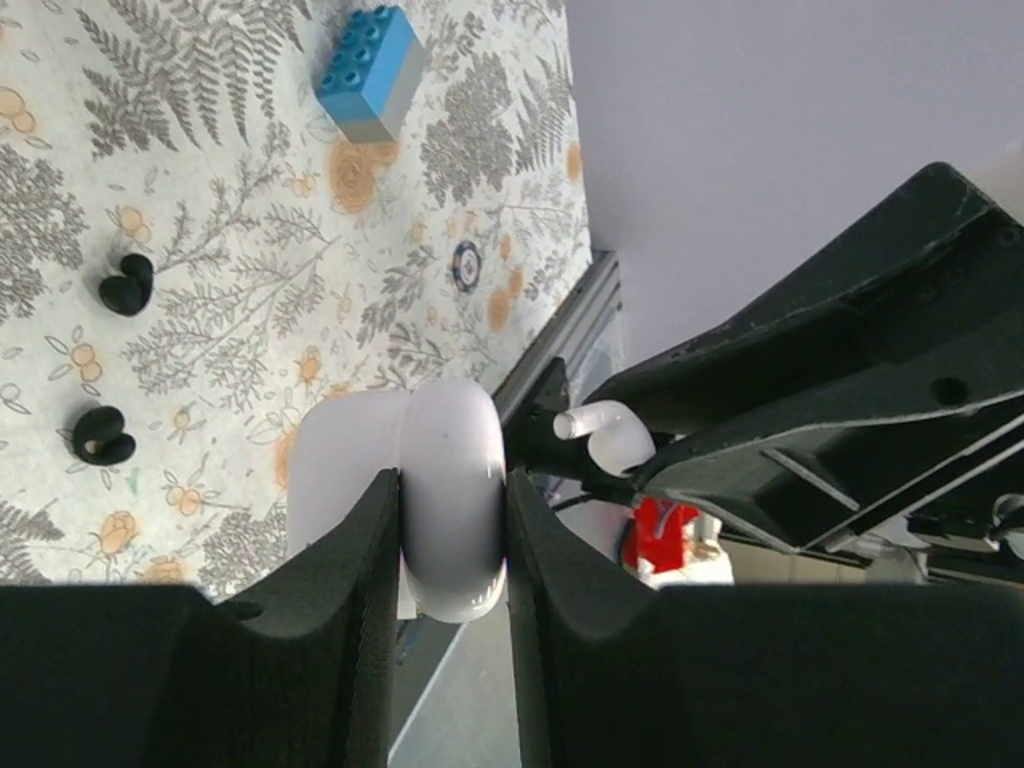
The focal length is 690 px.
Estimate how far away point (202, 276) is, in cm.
32.8
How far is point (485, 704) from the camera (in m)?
0.68
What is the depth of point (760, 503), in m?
0.19
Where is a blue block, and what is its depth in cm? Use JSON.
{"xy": [354, 88], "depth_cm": 36.7}
